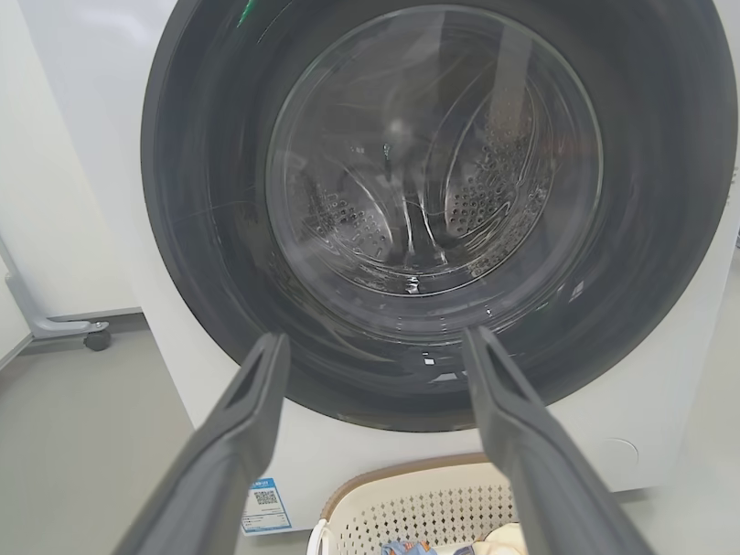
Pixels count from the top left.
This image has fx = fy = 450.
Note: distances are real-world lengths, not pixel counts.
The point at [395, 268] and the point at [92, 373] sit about 0.88 meters from each other.
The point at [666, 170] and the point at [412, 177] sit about 0.21 meters from each other.
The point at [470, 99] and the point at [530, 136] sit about 0.06 meters from each other.
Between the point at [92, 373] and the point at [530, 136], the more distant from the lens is the point at [92, 373].
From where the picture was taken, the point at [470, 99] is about 0.39 meters away.
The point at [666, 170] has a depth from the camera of 0.36 meters.
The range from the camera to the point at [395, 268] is 0.46 meters.
